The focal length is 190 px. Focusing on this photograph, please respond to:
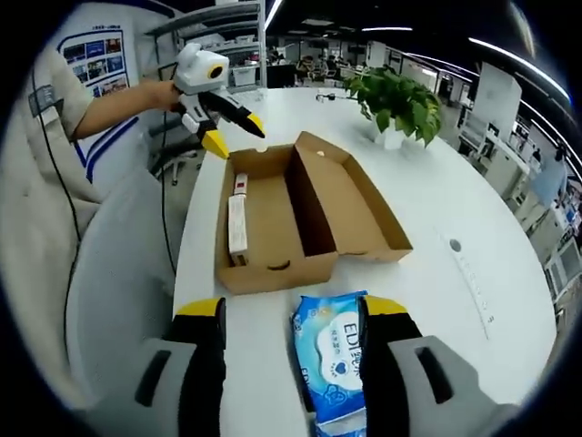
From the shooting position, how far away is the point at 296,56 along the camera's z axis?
4554 mm

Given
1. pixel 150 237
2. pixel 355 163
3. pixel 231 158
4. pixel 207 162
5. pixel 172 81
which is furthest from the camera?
pixel 207 162

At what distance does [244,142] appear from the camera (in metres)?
0.630

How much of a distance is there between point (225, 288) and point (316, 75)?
6018 mm

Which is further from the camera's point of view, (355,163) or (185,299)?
(355,163)

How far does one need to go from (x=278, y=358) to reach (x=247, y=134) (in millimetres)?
708

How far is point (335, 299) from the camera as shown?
23.3 cm

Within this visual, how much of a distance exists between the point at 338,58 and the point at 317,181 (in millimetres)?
6562

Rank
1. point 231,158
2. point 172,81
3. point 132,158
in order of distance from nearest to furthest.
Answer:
point 172,81
point 231,158
point 132,158

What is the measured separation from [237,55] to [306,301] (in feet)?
15.230

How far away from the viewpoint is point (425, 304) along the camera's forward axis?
250mm

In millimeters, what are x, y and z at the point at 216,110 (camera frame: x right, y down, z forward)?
(-129, -180, 278)

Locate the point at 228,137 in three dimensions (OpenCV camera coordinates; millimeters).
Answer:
(-245, -303, 673)

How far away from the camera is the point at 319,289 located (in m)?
0.286

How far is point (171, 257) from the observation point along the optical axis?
329 mm

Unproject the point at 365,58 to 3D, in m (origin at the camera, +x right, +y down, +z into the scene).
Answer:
(2.357, -5.029, 4.300)

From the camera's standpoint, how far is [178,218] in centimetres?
39.1

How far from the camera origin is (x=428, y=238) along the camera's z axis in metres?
0.344

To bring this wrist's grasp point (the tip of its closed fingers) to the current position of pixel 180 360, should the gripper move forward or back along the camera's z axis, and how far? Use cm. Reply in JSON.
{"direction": "back", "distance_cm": 8.2}

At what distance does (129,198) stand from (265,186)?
12.12 inches

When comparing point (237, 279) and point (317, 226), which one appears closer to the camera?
point (237, 279)

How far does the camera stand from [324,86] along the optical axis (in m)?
4.265

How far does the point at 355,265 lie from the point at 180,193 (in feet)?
5.820

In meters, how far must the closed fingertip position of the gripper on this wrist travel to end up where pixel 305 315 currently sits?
0.121

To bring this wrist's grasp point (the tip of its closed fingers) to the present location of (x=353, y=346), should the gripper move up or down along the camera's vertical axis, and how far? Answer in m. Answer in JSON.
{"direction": "down", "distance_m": 0.110}

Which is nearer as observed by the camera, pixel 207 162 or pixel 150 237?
pixel 150 237

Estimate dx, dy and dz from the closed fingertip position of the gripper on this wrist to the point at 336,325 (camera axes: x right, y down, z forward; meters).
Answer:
(0.045, 0.086, 0.085)
